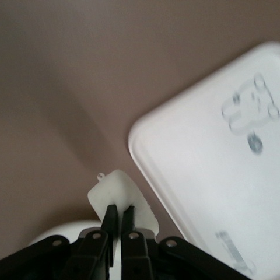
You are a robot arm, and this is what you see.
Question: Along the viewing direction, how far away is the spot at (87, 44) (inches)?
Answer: About 10.1 inches.

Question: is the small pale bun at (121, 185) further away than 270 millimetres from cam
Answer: no

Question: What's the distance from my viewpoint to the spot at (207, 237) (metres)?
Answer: It's 0.312 metres away.

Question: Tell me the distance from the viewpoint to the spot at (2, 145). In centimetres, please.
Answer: 27.1 centimetres.

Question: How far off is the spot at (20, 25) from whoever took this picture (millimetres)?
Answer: 247 millimetres, roughly.

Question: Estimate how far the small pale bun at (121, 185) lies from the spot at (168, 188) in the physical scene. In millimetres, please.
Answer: I'd say 142 millimetres.

